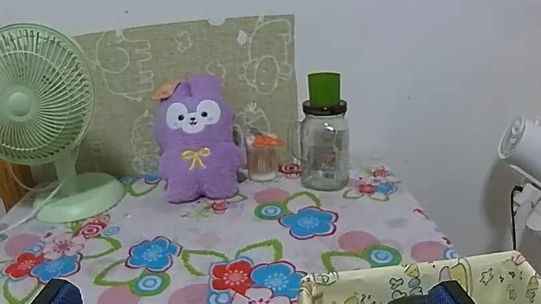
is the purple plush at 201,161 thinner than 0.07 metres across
no

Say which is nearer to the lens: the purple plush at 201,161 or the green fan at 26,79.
The green fan, it seems.

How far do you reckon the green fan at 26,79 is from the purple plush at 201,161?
That's roughly 30 centimetres.

